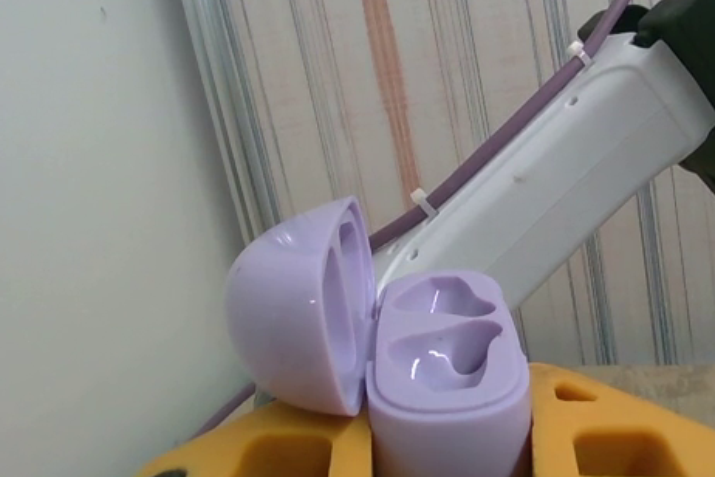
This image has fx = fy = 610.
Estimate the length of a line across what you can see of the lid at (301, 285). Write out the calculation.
Physical size ≈ 2.5 cm
Edges: (301, 214), (301, 406)
Apparent size = 406 - 214 = 192 px
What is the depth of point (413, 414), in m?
0.07
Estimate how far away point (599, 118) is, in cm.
25.5
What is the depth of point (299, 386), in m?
0.07
